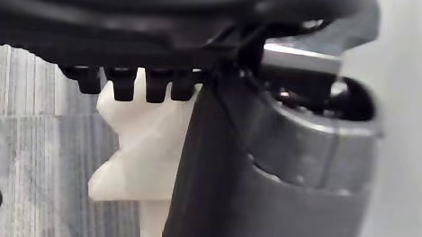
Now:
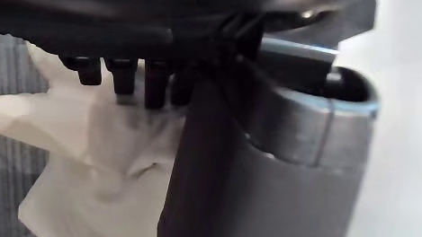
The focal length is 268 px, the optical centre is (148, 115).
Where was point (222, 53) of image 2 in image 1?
on the gripper
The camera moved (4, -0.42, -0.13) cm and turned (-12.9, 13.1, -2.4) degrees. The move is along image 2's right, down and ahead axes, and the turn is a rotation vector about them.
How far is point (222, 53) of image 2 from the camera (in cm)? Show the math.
In image 1: it moves with the camera, so can't triangulate
Estimated depth ≈ 6.0 cm
